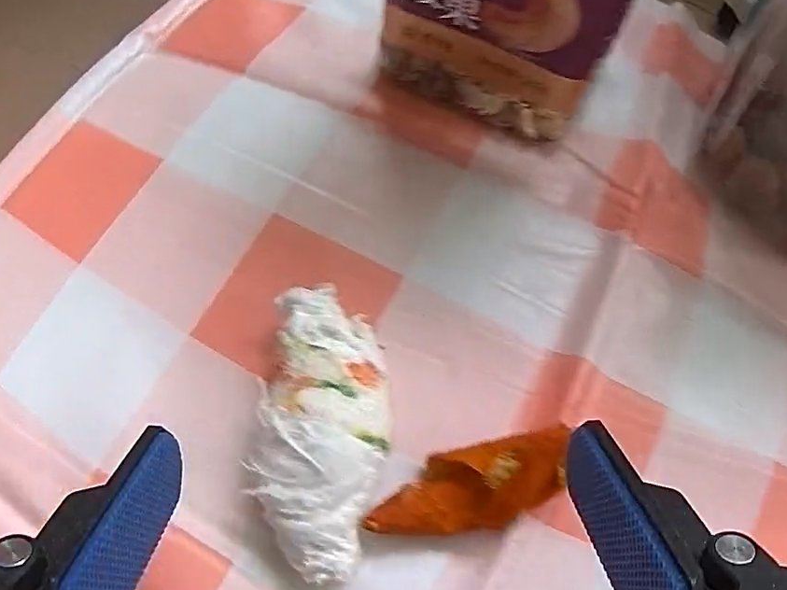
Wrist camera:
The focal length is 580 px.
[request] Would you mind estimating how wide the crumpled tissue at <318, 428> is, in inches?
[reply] 1.5 inches
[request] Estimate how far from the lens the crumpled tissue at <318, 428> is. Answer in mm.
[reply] 151 millimeters
